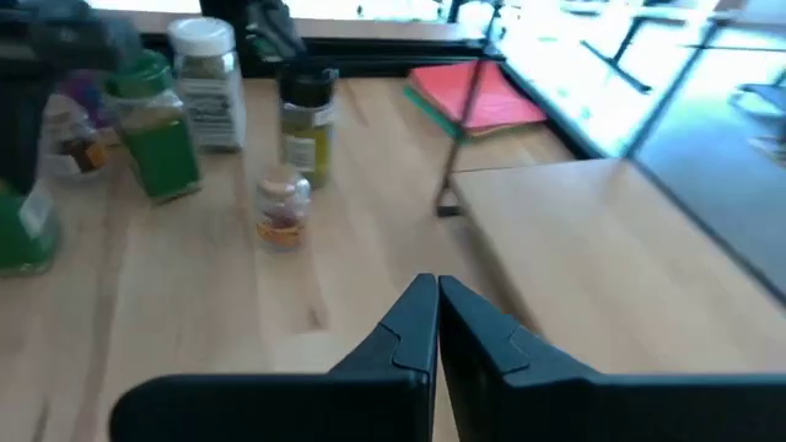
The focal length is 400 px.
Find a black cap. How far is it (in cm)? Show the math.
Pixel: (307, 77)
Edges: (279, 78), (333, 89)
Span in pixels = sqrt((333 - 279)^2 + (89 - 78)^2) = 55 px
True span: about 4.0 cm
Depth = focal length * true span / span in pixels = 400 * 4.0 / 55 = 29.1 cm
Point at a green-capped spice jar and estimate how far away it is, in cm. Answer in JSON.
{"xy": [145, 103], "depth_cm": 26.2}
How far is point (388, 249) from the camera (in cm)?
32.4
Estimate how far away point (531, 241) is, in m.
0.293
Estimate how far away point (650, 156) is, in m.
2.060
